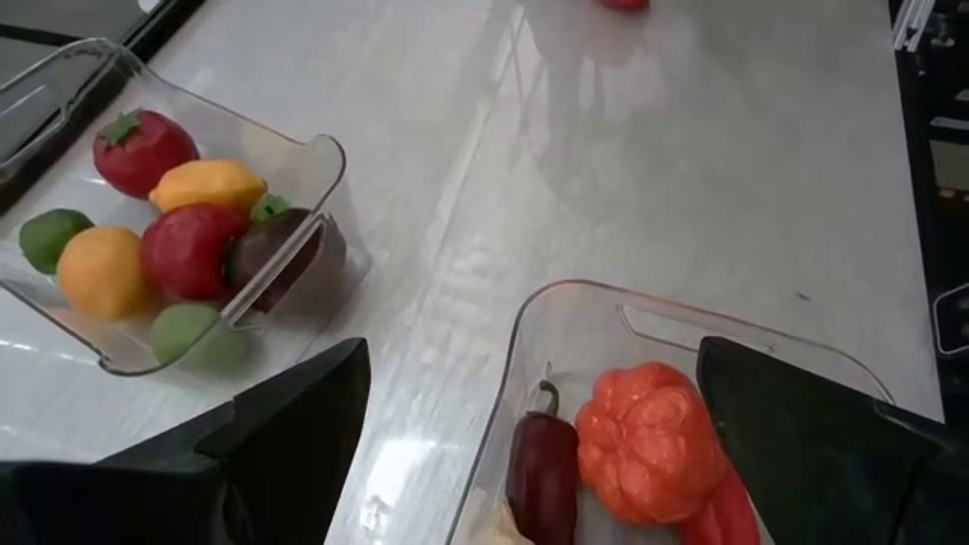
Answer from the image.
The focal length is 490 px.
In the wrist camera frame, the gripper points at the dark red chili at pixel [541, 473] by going down.
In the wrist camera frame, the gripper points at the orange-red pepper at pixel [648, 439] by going down.
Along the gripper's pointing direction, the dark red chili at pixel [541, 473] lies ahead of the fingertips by 12 cm.
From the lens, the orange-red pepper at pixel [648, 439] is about 23 cm away.
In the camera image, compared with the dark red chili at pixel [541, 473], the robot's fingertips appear higher.
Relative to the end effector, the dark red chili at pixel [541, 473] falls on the right.
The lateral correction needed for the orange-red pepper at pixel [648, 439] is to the right.
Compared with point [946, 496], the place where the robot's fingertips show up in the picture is higher.
